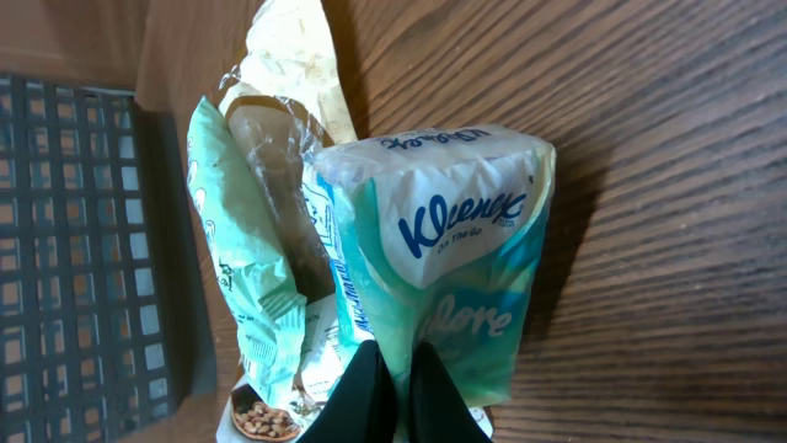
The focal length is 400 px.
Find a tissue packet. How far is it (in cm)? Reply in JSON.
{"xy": [427, 198], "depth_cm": 7.5}
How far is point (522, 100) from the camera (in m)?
0.116
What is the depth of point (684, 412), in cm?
9.0
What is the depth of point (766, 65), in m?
0.076
